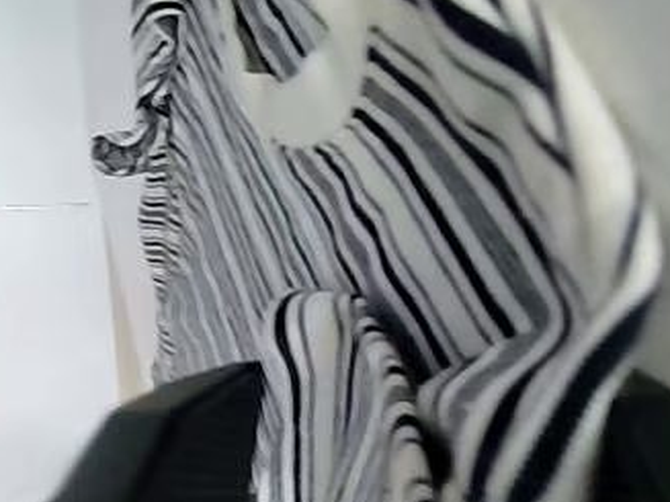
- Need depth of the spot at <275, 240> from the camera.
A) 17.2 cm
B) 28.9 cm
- A
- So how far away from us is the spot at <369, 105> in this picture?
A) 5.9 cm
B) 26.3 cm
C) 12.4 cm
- C
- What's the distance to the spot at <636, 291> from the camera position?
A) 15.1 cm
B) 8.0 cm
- B
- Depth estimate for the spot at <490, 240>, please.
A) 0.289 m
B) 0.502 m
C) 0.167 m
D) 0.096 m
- D
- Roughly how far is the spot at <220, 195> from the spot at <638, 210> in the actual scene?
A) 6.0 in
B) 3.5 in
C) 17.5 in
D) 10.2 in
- A
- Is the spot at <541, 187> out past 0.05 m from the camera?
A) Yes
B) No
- A
